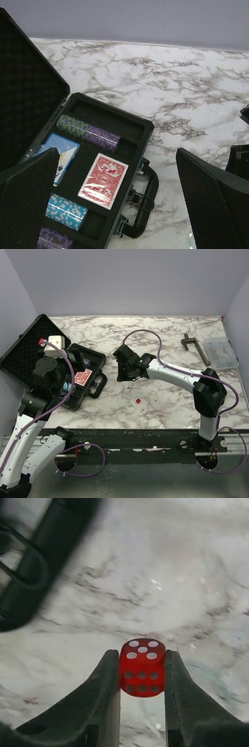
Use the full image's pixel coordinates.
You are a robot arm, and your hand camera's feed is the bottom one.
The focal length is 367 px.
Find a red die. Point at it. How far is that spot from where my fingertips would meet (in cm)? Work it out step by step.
Where the fingertips would meet: pixel (146, 660), depth ≈ 14.9 cm
Red die: pixel (141, 669), depth ≈ 13.5 cm
Ahead = object depth − fingertip depth = 13.5 − 14.9 = -1.4 cm
Right of the fingertips ≈ -0.2 cm
Down from the fingertips ≈ 0.1 cm
Total distance = √(ahead² + right² + down²) = √((-1.4)² + (-0.2)² + 0.1²) = 1.4 cm
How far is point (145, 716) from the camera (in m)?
0.27
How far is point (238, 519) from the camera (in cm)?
20.4
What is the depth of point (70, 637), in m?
0.27
